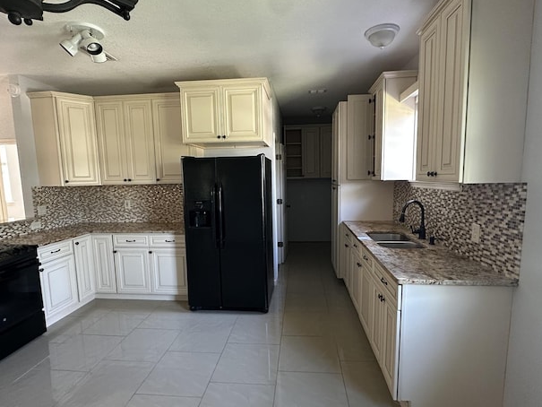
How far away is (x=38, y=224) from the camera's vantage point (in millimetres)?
3332

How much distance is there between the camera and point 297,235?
244 inches

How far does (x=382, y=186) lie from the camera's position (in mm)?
3415

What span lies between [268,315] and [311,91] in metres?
2.95

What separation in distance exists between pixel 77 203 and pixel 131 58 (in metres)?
2.21

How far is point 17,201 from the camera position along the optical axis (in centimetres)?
404

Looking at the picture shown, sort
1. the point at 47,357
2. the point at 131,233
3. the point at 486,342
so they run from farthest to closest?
1. the point at 131,233
2. the point at 47,357
3. the point at 486,342

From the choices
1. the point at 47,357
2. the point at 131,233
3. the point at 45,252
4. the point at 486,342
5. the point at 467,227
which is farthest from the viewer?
the point at 131,233

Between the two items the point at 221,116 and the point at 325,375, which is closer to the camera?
the point at 325,375

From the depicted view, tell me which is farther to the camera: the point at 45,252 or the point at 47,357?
the point at 45,252

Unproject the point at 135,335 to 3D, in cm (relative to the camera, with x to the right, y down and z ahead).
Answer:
(-127, 124, 262)

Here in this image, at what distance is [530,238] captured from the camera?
1.40m

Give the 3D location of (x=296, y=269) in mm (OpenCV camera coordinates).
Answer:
(408, 1030, 4367)

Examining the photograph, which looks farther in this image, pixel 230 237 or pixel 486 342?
pixel 230 237

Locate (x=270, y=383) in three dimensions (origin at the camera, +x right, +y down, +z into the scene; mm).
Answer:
(-6, 1273, 1972)

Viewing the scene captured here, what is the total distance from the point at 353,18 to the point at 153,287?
3327 mm

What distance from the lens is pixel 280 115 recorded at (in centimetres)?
523

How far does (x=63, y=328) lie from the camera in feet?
9.11

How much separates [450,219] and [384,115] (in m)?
1.18

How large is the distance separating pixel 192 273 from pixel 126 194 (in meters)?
1.65

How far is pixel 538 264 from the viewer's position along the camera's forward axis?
1.36m

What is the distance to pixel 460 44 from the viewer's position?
1469 mm

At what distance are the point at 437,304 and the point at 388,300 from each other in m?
0.28
